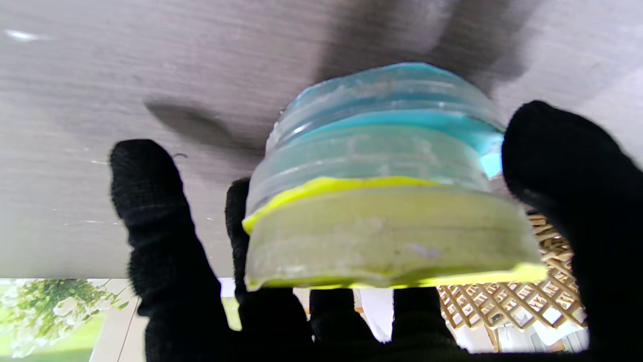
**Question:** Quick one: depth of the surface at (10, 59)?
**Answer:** About 69 mm.

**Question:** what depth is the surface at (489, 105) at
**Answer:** Close to 79 mm.

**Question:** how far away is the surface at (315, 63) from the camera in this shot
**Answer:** Close to 75 mm.

